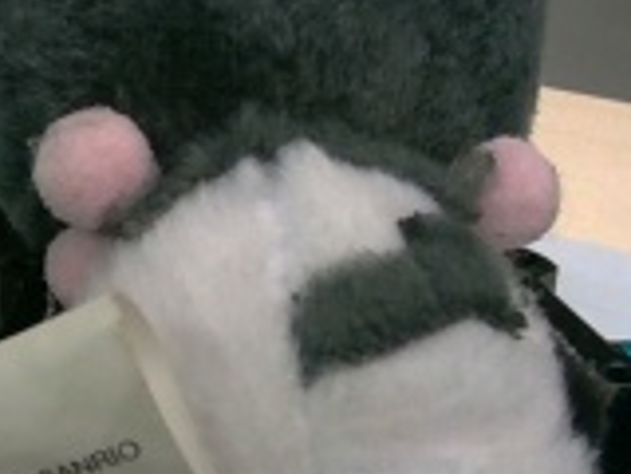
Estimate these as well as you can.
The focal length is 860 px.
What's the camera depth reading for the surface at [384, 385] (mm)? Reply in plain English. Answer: Roughly 62 millimetres from the viewpoint.
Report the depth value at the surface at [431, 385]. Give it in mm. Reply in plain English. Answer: 63 millimetres or so.
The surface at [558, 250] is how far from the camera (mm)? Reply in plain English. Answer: The camera is 321 millimetres from the surface at [558, 250].
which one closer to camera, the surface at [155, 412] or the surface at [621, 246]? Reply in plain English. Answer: The closer one is the surface at [155, 412].
